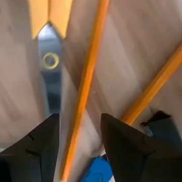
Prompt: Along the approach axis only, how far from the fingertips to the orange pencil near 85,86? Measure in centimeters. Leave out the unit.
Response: 1.1

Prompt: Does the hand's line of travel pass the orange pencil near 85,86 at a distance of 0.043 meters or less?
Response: yep

